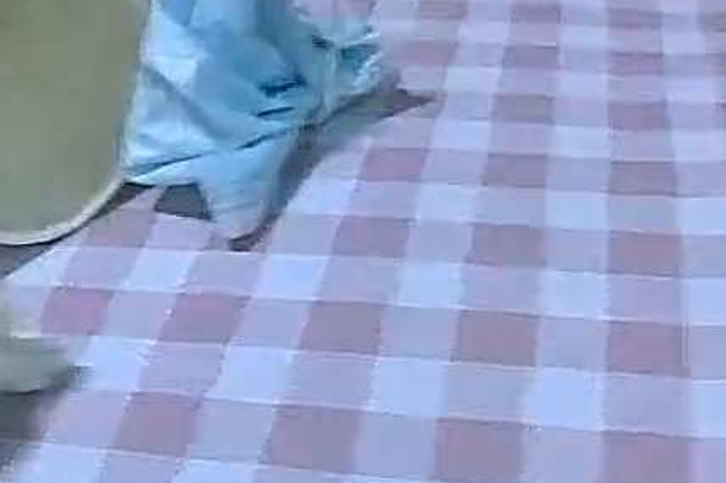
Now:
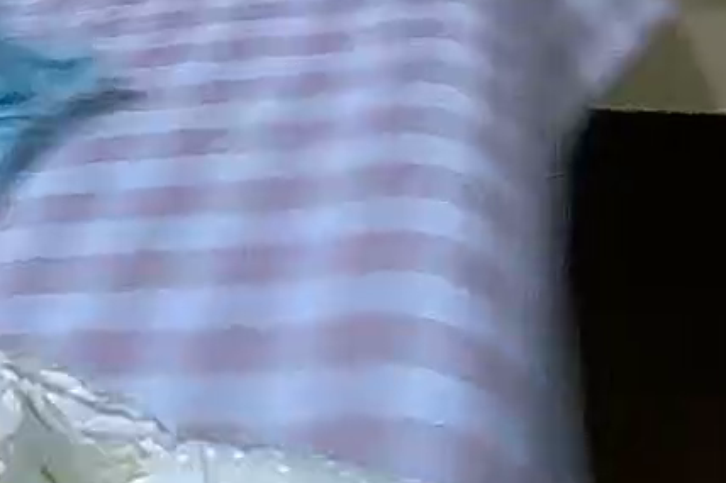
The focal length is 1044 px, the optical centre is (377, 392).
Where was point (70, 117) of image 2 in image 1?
[343, 115]
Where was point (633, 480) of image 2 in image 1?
out of view
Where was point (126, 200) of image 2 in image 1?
[444, 237]
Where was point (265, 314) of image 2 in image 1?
[665, 418]
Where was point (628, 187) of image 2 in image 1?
out of view
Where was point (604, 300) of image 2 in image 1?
out of view
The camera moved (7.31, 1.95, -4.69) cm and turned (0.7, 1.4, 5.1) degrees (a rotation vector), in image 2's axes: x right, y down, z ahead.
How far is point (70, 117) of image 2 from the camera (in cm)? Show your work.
Same point in image 1: (343, 115)
Lens distortion: too large to triangulate
Depth ≈ 30.9 cm
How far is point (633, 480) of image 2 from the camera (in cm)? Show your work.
Same point in image 1: out of view, so can't triangulate
Depth ≈ 73.1 cm
